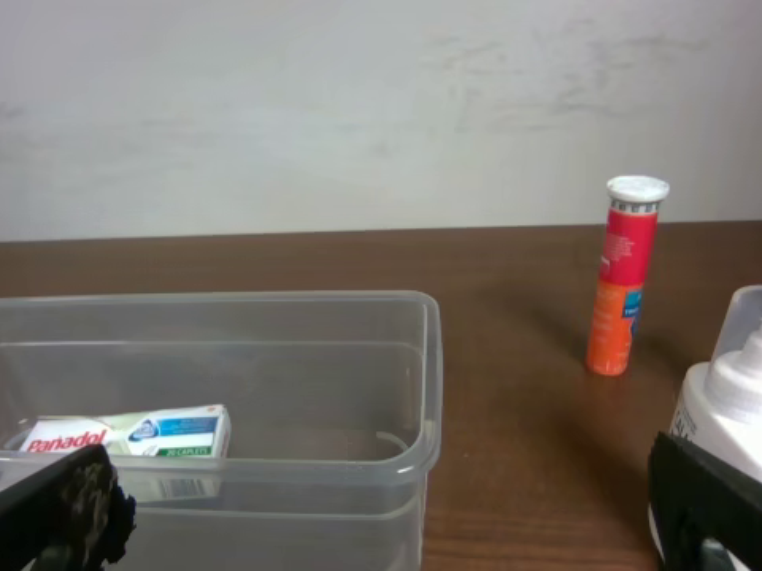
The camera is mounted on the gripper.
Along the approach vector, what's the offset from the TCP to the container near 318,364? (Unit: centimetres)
19.9 cm
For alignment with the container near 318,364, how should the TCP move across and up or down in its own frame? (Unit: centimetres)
2.8 cm left, 10.7 cm down
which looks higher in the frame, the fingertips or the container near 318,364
the container near 318,364
